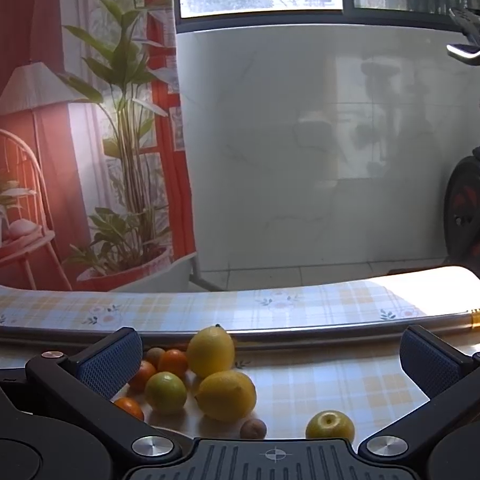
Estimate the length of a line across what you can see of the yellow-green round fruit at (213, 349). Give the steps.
True size: about 5.6 cm
Opposite edges: (187, 359), (233, 342)
Apparent size = sqrt((233 - 187)^2 + (359 - 342)^2) = 49 px
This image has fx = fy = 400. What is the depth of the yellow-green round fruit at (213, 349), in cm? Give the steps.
Distance from the camera = focal length * true size / apparent size = 400 * 5.6 / 49 = 45.7 cm
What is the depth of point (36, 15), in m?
0.792
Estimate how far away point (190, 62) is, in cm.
133.4
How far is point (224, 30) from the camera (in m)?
1.295
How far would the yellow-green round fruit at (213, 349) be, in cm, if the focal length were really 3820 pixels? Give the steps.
Distance from the camera = focal length * true size / apparent size = 3820 * 5.6 / 49 = 436.6 cm
